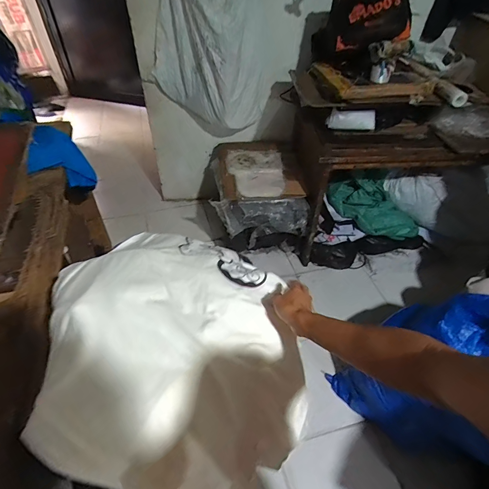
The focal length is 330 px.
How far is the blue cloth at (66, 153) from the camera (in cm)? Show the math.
Edges: (27, 151), (96, 176)
Real size ≈ 28.6 cm
Size in the image = √((96 - 27)² + (176 - 151)²) = 73 px
Distance from the camera = focal length × real size / size in the image = 330 × 28.6 / 73 = 129.3 cm
